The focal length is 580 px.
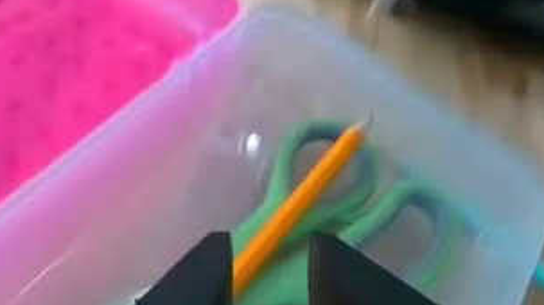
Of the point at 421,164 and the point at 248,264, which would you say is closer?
the point at 248,264

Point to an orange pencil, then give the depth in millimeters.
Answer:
(297, 200), 197 millimeters

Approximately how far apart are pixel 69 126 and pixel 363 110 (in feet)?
0.416

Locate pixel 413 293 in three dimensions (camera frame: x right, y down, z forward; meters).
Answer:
(0.019, 0.019, 0.080)

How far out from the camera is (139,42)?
253mm

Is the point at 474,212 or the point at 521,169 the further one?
the point at 521,169

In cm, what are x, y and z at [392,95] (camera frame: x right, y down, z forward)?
(5.5, -2.6, 27.6)

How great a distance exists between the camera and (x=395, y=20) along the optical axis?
1.061 feet

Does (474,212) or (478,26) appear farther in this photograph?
(478,26)

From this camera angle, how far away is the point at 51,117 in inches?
8.48

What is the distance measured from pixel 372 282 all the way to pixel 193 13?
0.210 metres

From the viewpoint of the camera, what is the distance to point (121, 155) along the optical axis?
0.685 ft

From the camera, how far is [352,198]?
0.710 feet

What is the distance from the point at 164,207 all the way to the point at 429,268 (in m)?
0.101

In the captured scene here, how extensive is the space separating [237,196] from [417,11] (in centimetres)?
17.8

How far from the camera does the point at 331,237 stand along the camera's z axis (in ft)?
0.339

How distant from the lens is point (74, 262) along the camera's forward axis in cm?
18.2

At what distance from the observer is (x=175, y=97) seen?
23.3cm
